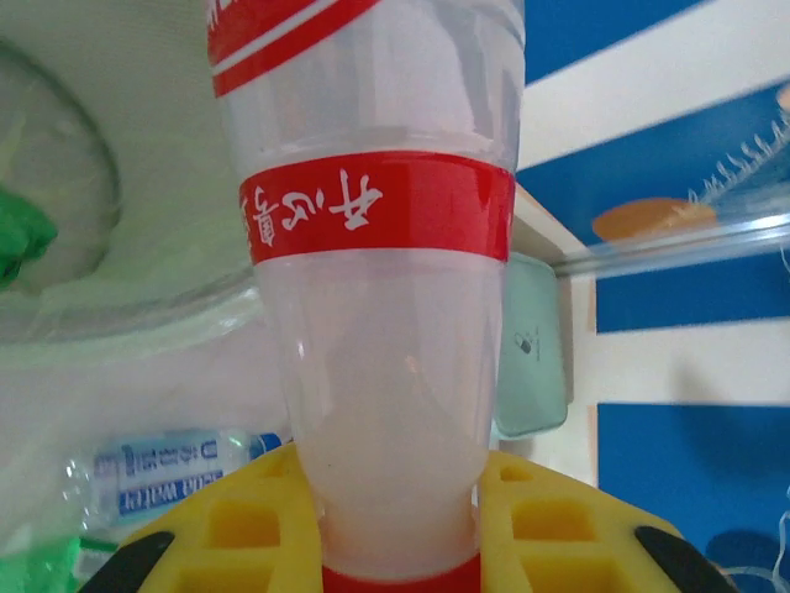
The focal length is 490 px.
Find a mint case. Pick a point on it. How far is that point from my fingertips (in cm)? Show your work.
Where the fingertips would meet: at (403, 476), depth ≈ 9.4 cm
Mint case: at (533, 358), depth ≈ 70.2 cm
Ahead = object depth − fingertip depth = 70.2 − 9.4 = 60.8 cm
Right of the fingertips ≈ 19.8 cm
Down from the fingertips ≈ 5.6 cm
Total distance = √(ahead² + right² + down²) = √(60.8² + 19.8² + 5.6²) = 64.2 cm
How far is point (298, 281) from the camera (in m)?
0.066
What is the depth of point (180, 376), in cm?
42.1
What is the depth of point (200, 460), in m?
0.367
